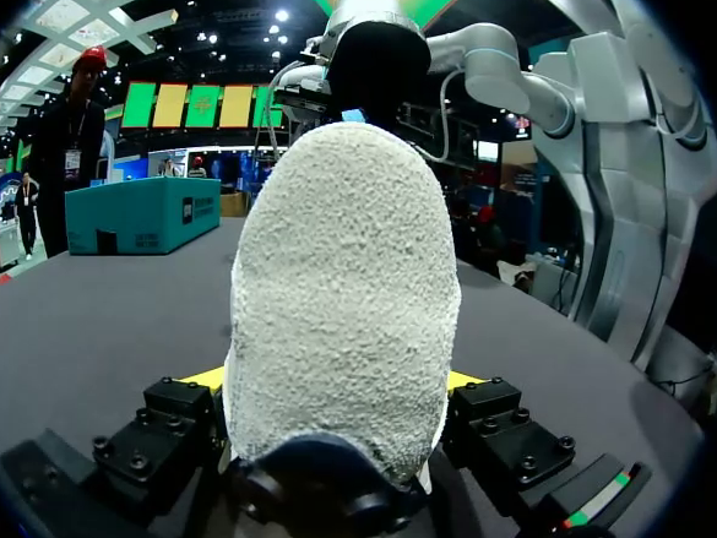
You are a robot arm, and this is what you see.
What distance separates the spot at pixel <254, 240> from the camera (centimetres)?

6.0 cm.

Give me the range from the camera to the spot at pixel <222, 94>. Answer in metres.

3.908 m.

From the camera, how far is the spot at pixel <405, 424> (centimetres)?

5.5 cm.

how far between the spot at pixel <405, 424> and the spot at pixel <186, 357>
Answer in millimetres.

164 mm.

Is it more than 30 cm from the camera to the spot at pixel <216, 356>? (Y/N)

N.

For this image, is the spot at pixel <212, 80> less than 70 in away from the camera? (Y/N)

N.

